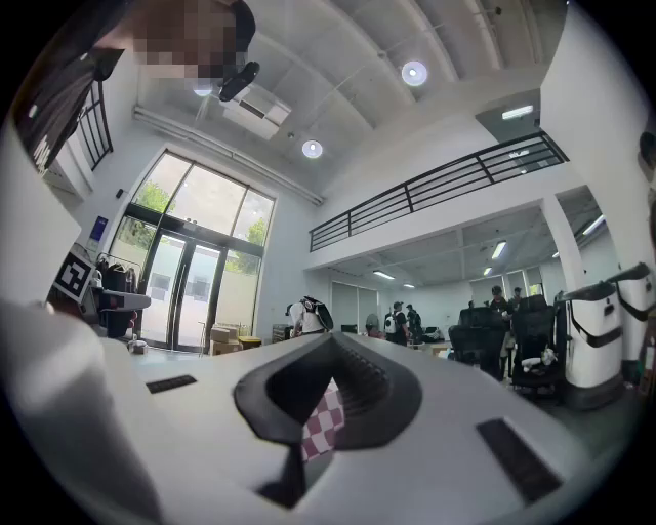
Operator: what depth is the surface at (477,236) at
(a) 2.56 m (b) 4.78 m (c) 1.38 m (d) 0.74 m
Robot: a
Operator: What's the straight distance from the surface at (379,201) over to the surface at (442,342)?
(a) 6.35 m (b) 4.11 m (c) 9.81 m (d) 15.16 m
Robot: a
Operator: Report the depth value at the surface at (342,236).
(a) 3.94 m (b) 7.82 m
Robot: a
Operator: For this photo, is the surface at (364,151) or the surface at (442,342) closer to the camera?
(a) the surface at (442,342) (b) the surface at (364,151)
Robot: b
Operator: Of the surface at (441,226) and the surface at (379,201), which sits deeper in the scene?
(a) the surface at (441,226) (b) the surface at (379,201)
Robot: b
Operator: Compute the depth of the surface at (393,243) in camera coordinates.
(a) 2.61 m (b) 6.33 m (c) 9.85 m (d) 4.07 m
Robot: a
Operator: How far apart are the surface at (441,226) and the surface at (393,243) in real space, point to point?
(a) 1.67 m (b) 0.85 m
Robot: b
